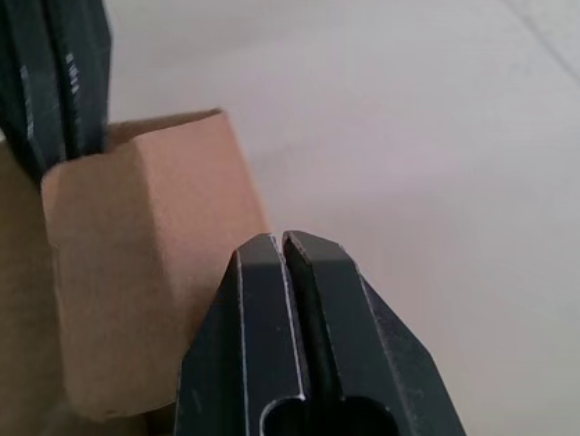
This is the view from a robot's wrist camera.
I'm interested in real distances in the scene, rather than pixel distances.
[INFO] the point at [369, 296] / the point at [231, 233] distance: 0.042 m
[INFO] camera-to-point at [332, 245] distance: 0.095 m
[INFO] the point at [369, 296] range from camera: 0.075 m
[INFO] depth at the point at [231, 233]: 0.109 m
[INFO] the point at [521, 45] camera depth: 0.297 m
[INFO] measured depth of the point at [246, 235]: 0.111 m
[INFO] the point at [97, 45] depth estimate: 0.118 m
